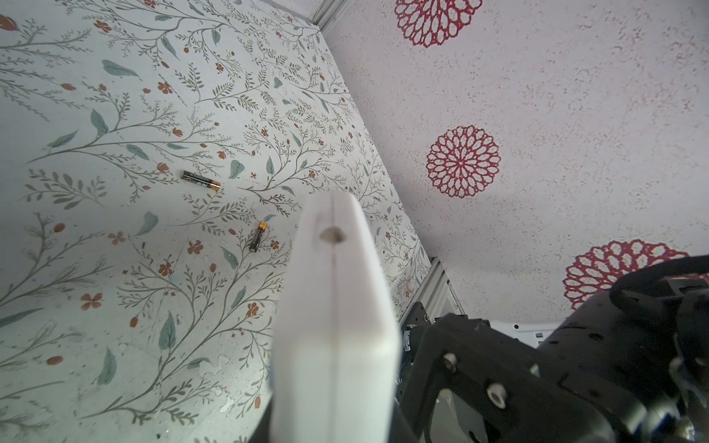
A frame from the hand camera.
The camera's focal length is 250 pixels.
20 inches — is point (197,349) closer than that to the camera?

yes

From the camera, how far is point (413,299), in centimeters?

56.3 centimeters

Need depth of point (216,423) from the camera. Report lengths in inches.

9.5 inches

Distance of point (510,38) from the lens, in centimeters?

52.3 centimeters

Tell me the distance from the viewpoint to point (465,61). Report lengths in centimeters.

57.7 centimeters

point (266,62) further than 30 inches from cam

no

